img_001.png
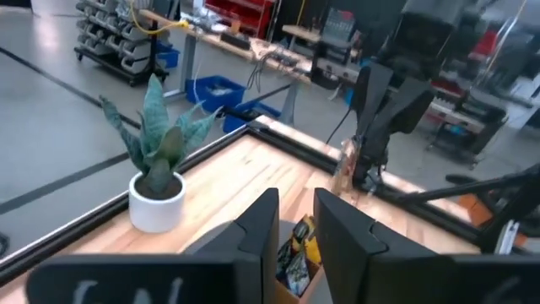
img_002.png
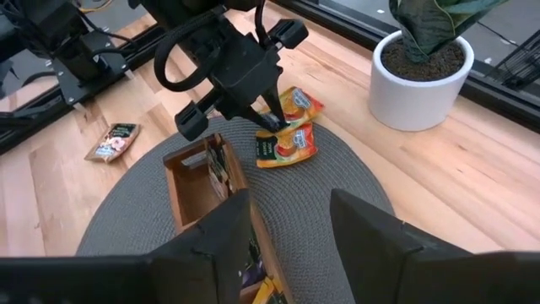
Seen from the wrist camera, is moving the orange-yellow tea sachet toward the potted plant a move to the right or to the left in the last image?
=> right
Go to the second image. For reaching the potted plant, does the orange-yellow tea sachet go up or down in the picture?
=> up
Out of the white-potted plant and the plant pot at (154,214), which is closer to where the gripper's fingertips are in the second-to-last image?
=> the white-potted plant
